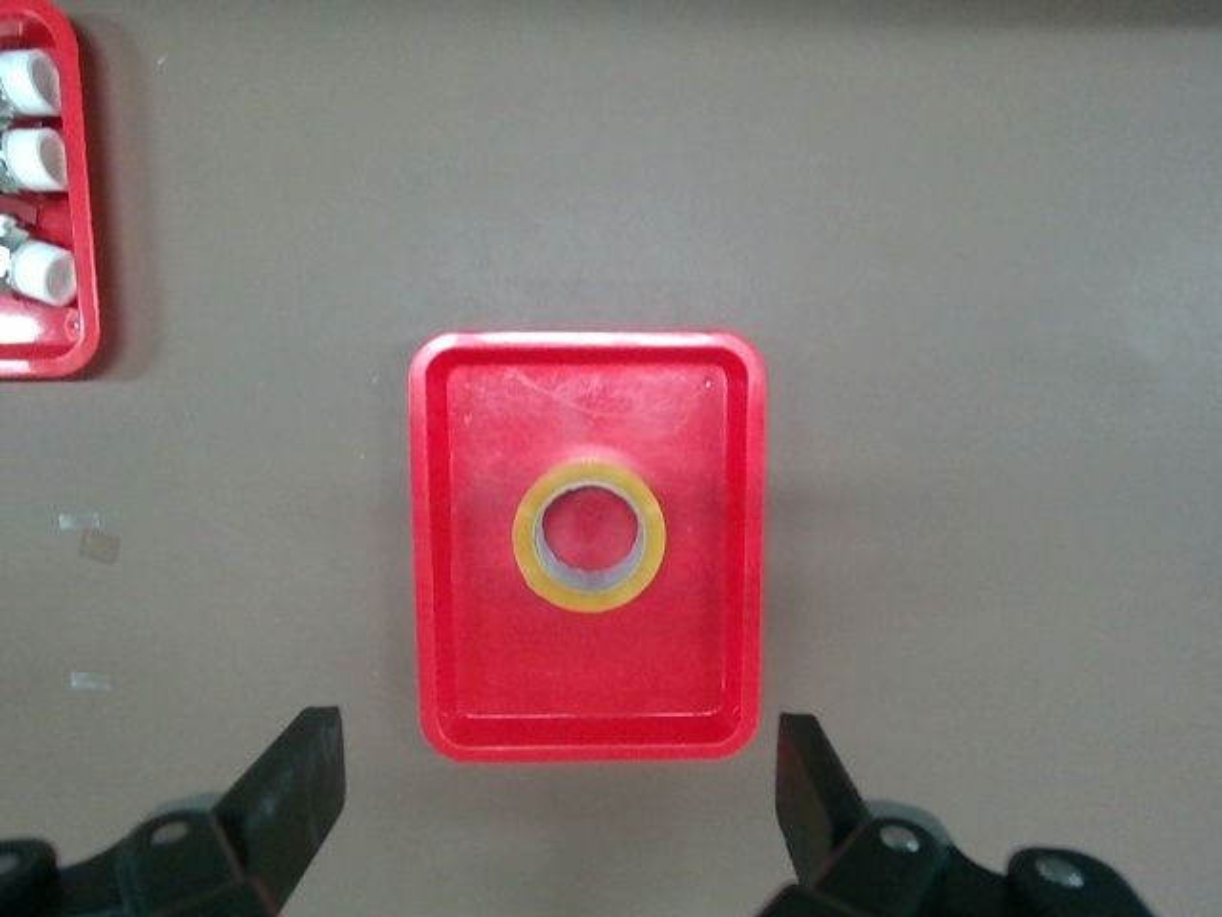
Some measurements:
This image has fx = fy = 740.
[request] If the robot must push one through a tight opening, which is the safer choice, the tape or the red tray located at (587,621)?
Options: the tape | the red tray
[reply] the tape
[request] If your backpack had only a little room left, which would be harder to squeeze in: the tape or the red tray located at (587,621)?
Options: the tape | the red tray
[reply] the red tray
